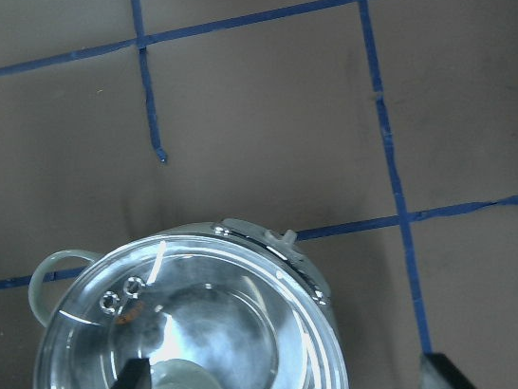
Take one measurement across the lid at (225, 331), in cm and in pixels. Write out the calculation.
Physical size: about 22.2 cm
Opposite edges: (47, 330), (333, 332)
Apparent size = sqrt((333 - 47)^2 + (332 - 330)^2) = 286 px
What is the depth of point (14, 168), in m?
0.49
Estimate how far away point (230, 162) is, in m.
0.47
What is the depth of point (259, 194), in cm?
46.5
